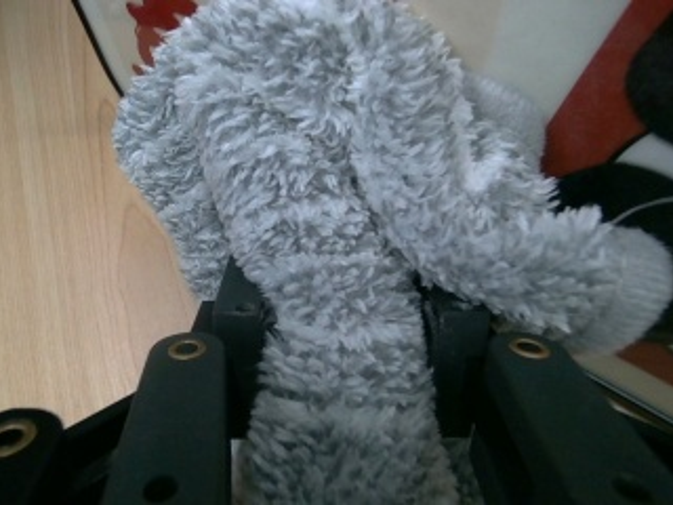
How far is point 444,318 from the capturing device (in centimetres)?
8.0

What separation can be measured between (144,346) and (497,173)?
0.12 metres

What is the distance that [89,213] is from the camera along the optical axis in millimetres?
173

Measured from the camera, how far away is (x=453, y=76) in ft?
0.27

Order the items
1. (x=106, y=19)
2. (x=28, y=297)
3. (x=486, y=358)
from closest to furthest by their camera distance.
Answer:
1. (x=486, y=358)
2. (x=106, y=19)
3. (x=28, y=297)

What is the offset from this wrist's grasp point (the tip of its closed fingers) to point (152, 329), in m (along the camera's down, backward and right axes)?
(0.017, -0.036, -0.060)

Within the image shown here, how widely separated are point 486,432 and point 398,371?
0.054 ft

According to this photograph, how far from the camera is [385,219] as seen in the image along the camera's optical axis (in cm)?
8.4

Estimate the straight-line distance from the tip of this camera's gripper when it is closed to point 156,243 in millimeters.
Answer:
80

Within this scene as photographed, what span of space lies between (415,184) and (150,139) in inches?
2.18

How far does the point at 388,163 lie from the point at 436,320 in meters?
0.03

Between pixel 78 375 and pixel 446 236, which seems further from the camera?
pixel 78 375

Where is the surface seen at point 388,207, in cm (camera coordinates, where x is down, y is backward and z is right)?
(-0.8, -8.3, 0.9)

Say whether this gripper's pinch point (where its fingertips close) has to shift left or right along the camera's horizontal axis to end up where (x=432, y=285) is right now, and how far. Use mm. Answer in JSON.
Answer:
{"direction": "right", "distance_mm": 20}

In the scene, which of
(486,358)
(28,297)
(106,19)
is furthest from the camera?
(28,297)

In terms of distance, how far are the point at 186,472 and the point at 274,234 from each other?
1.76 inches

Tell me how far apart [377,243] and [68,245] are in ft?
0.46

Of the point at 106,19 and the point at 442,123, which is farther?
the point at 106,19

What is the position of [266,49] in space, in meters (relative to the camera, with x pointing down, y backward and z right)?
(-0.037, -0.083, -0.013)

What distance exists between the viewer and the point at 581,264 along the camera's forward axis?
0.262 ft

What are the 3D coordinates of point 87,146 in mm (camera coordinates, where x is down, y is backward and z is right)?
(-46, -187, -108)

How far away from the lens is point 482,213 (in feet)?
0.26

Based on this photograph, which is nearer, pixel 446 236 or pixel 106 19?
pixel 446 236

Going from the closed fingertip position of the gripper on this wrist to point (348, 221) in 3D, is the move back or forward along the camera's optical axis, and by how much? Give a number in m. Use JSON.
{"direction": "back", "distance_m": 0.029}

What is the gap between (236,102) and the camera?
8.4 centimetres

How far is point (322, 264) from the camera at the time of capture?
0.08 metres

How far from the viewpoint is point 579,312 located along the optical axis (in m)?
0.08
